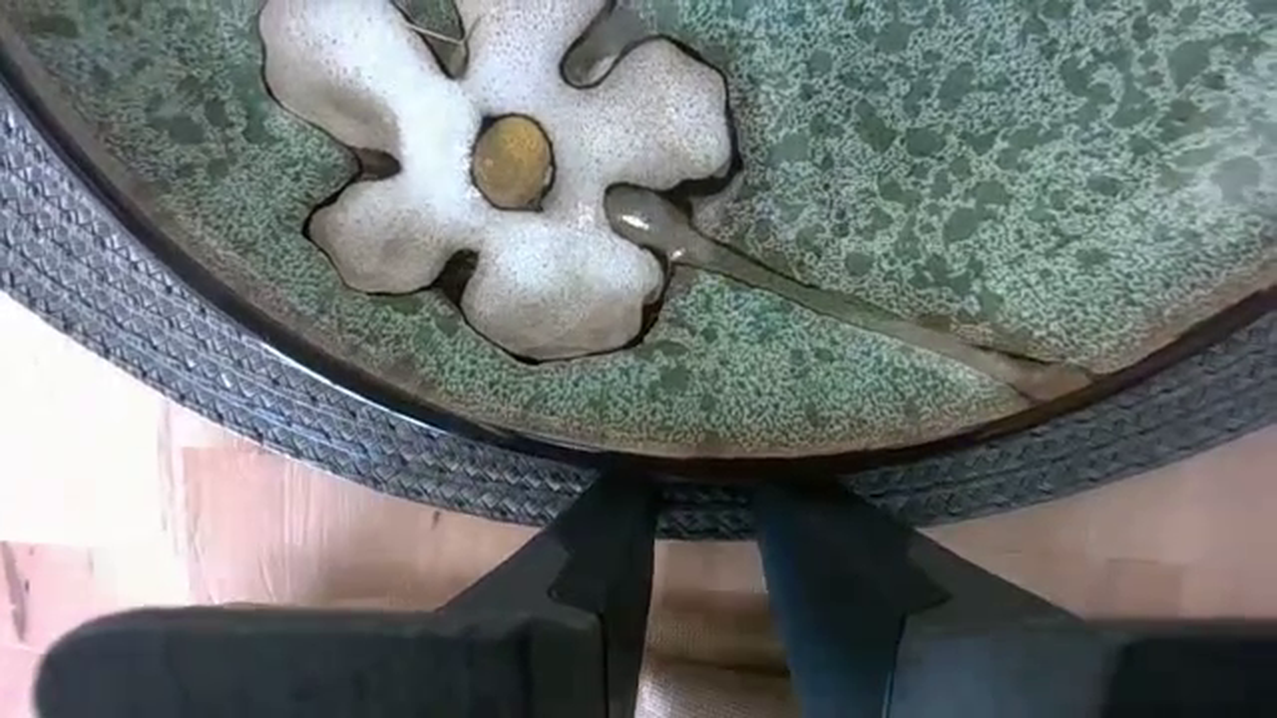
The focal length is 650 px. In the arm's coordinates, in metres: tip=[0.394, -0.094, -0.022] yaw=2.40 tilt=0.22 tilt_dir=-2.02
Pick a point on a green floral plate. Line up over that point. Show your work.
Green floral plate: at (898, 200)
Where the gripper would land: (703, 478)
Error right in the picture ≈ 0.027 m
Error up in the picture ≈ 0.046 m
Picture right, in the arm's axes = (cos(yaw), sin(yaw)) = (cos(2.40), sin(2.40)) = (-0.737, 0.675)
Picture up, in the arm's axes = (-sin(yaw), cos(yaw)) = (-0.675, -0.737)
Move = error right × picture right + error up × picture up = 0.027 × (-0.737, 0.675) + 0.046 × (-0.675, -0.737) = (-0.051, -0.016) m
Target = tip + move = (0.394, -0.094) + (-0.051, -0.016) = (0.343, -0.110) m
Length of the move = √((-0.051)² + (-0.016)²) = 0.053 m
Lined up to begin with (within 0.02 m)? 0.053 ≥ 0.02, so no
